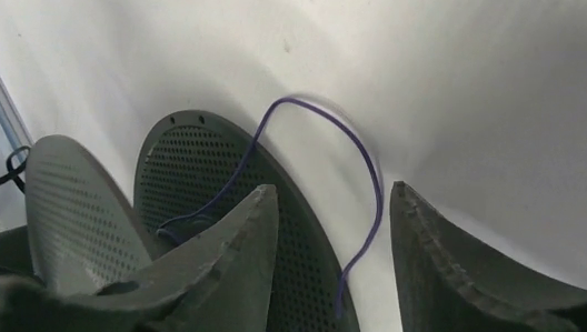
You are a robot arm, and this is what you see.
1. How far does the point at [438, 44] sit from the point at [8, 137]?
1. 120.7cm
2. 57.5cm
2. 57.5cm
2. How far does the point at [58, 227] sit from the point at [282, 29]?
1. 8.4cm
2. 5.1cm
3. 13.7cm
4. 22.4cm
3. 13.7cm
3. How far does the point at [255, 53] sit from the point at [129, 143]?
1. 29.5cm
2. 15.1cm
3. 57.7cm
2. 15.1cm
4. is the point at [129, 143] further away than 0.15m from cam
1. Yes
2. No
1. Yes
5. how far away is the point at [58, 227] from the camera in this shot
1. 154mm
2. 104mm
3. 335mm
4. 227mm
4. 227mm
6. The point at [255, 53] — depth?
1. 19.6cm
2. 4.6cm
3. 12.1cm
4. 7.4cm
1. 19.6cm
